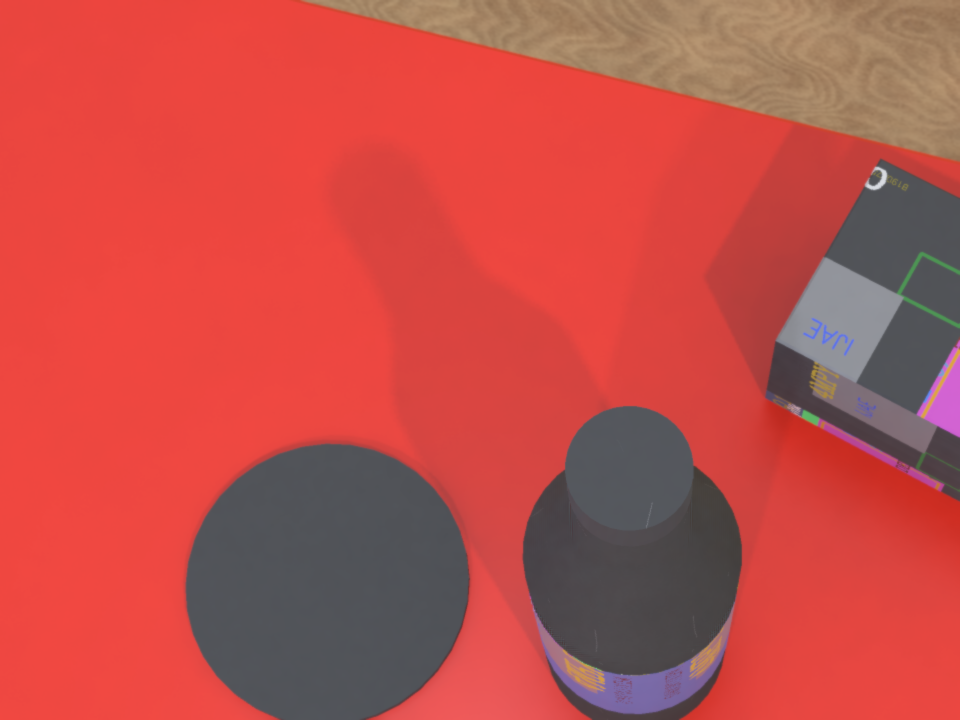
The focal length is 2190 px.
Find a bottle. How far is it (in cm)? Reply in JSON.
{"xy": [632, 570], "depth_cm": 54.7}
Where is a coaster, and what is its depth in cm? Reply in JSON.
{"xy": [327, 584], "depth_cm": 74.0}
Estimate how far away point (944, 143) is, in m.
1.469
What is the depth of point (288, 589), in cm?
74.1
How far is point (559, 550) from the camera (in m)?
0.572
